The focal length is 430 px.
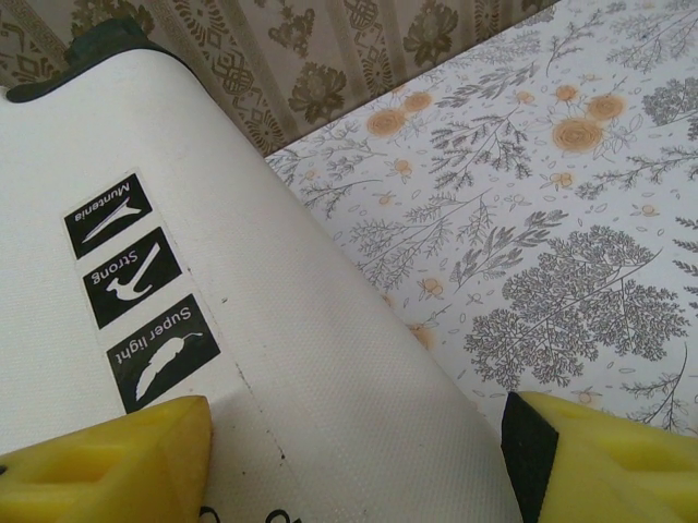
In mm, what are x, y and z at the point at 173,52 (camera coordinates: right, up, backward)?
(-158, 185, -372)

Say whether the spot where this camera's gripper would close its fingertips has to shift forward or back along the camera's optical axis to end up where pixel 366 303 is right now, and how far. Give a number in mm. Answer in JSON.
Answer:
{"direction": "forward", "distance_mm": 22}

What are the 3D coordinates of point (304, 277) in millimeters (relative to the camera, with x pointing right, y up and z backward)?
(-13, -4, -115)

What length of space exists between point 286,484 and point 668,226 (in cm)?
34.2

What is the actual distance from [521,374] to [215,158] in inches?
9.58

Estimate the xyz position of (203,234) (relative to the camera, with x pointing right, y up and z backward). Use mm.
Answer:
(-43, 8, -122)

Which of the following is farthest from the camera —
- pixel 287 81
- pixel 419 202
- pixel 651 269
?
pixel 287 81

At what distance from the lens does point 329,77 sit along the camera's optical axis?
0.452 meters

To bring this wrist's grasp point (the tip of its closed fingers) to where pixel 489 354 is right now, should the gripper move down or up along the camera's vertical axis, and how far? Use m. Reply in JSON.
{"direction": "down", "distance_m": 0.031}

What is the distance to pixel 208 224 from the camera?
12.4 cm

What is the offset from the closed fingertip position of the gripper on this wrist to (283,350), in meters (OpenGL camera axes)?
(-0.019, 0.013, -0.009)

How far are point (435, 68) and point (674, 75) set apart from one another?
0.222 m

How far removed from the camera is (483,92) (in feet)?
1.411

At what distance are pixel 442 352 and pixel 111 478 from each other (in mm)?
268

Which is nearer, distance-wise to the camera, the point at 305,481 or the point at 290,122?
the point at 305,481

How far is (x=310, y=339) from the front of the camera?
104 mm

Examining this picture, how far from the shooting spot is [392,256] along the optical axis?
359mm

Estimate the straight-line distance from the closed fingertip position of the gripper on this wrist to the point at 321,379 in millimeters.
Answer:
12

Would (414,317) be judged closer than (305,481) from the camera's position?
No

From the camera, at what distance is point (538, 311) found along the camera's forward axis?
30.5cm

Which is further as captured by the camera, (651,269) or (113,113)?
(651,269)

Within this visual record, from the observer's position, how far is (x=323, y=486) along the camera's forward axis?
0.087m

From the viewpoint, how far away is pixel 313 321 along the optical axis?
107mm

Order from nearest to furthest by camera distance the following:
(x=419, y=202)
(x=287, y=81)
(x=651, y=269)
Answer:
(x=651, y=269), (x=419, y=202), (x=287, y=81)

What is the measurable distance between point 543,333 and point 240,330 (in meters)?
0.252

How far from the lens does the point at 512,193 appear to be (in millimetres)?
361

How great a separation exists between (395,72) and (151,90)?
1.229 ft
